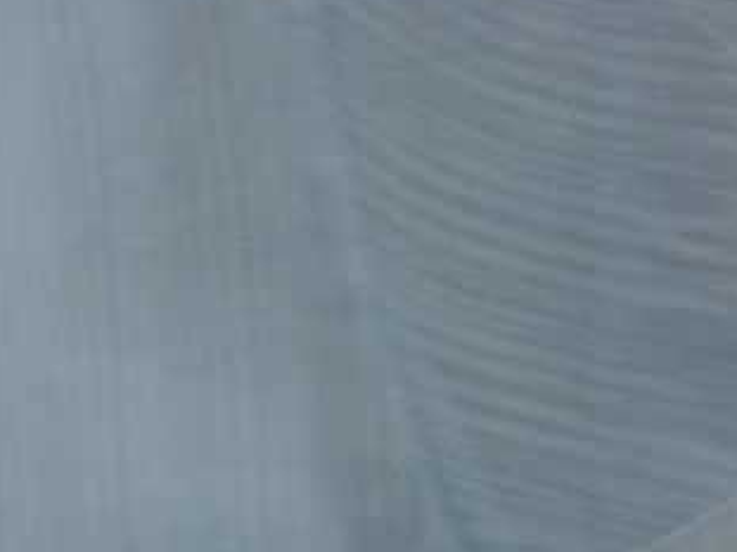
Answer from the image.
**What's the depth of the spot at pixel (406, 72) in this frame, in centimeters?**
Looks like 24.7 cm.

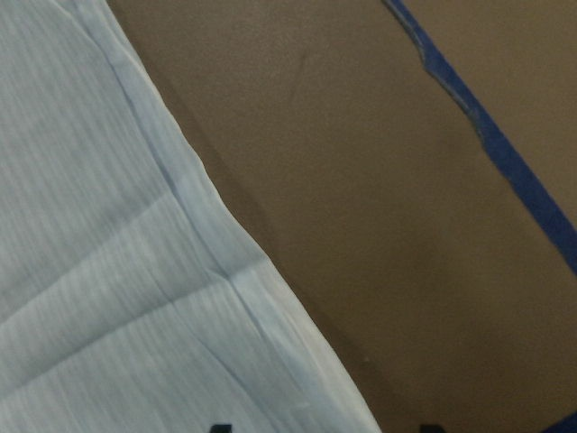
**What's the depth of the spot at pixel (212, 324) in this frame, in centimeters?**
Looks like 16.4 cm.

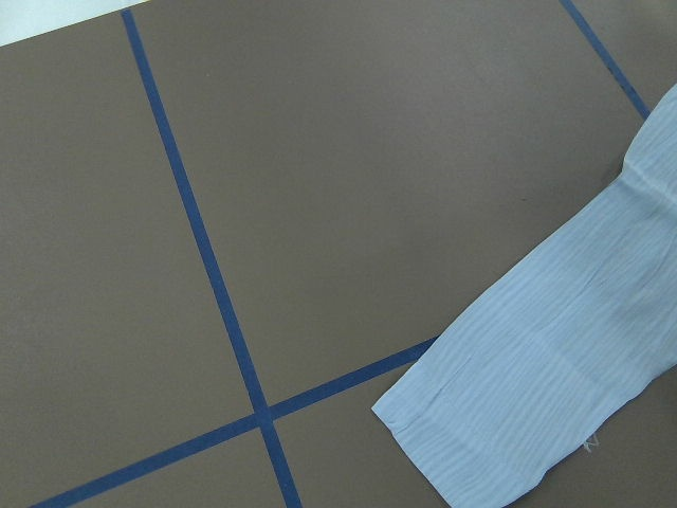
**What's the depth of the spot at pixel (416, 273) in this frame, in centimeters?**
Looks like 38.9 cm.

